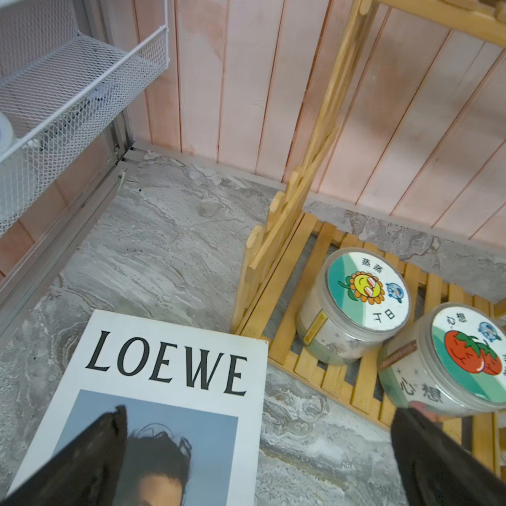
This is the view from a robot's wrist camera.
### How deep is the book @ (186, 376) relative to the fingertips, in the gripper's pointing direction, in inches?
About 4.6 inches.

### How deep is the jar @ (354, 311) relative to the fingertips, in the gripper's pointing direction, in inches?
About 5.0 inches.

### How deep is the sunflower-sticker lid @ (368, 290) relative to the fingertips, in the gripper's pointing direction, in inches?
About 5.7 inches.

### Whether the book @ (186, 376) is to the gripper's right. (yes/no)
No.

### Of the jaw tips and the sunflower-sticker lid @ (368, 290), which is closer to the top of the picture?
The sunflower-sticker lid @ (368, 290).

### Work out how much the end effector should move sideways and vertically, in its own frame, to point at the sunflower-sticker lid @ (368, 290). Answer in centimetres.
9.5 centimetres right, 4.6 centimetres down.

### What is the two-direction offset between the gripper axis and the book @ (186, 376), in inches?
2.5 inches left, 4.4 inches down.

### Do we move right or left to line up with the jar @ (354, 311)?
Right.

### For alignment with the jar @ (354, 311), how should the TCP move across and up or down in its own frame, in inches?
3.1 inches right, 2.1 inches down.

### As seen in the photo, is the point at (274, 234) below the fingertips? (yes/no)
No.

